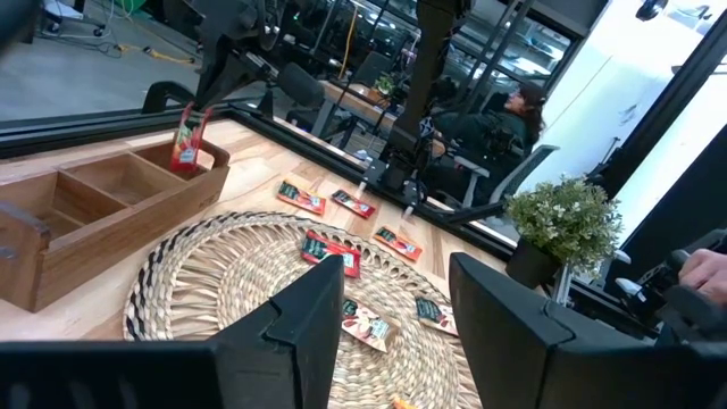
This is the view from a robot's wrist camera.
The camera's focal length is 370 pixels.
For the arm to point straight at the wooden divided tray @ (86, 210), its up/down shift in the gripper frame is 5.5 centimetres down.
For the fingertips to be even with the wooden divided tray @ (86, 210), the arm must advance 20.1 centimetres.
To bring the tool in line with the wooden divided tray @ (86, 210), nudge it left.
